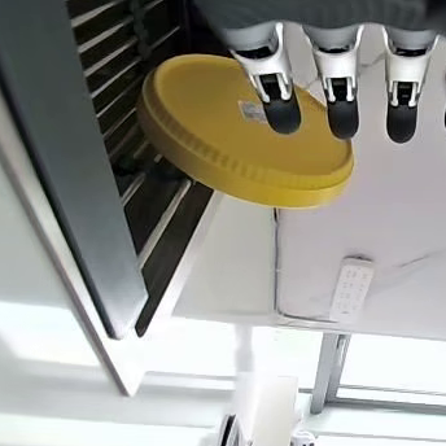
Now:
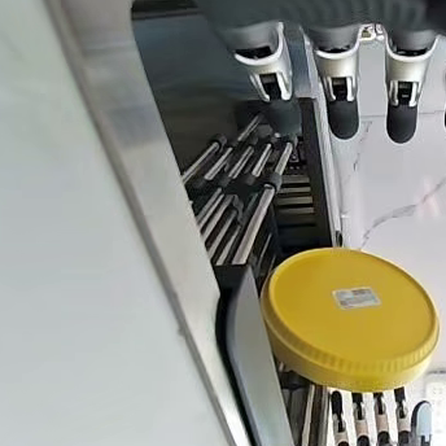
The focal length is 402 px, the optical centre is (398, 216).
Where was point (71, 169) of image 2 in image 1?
out of view
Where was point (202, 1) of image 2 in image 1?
on the gripper
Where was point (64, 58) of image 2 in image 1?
out of view
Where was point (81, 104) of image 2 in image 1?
out of view
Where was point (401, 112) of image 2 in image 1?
on the gripper
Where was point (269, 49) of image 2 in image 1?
on the gripper
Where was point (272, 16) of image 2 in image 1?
on the gripper
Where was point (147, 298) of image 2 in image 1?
out of view
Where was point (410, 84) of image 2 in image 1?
on the gripper
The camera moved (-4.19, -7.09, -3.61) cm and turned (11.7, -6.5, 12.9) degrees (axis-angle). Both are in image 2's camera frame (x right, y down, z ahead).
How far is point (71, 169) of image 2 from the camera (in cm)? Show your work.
Same point in image 1: out of view, so can't triangulate
Estimated depth ~ 9.1 cm
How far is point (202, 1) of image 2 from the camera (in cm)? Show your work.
Same point in image 1: it moves with the camera, so can't triangulate
Estimated depth ~ 7.7 cm
